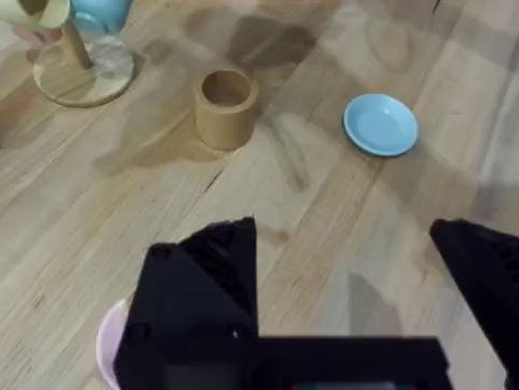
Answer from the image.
(1) I'm about to grab the light blue plate at column 381, row 124. How wide is it? No need to be exact.
Solution: 3 in.
(2) how far between the mug tree at column 75, row 49 and the light blue plate at column 381, row 124
No need to be exact.
Solution: 13 in.
(3) Who is nearer to the camera, the light blue plate at column 381, row 124 or the pink plate at column 107, row 341?
Solution: The pink plate.
(4) So how far away from us is the mug tree at column 75, row 49 in this picture? No need to be exact.
Solution: 15 in.
